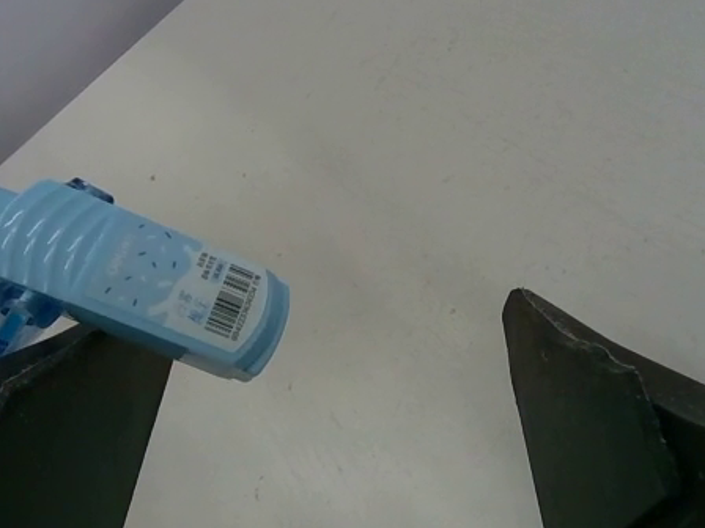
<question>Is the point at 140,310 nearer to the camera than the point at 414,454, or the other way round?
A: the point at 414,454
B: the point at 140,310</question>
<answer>B</answer>
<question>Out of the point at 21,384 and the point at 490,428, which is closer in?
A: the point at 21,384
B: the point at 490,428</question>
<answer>A</answer>
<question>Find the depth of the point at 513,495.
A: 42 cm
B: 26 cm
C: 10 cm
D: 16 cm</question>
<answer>B</answer>
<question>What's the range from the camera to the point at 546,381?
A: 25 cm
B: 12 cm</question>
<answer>B</answer>
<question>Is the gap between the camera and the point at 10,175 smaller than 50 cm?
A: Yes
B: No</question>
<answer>B</answer>
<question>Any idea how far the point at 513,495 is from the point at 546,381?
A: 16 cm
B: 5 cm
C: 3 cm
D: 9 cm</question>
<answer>A</answer>
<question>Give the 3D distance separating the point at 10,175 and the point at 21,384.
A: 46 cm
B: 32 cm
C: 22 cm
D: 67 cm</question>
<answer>D</answer>
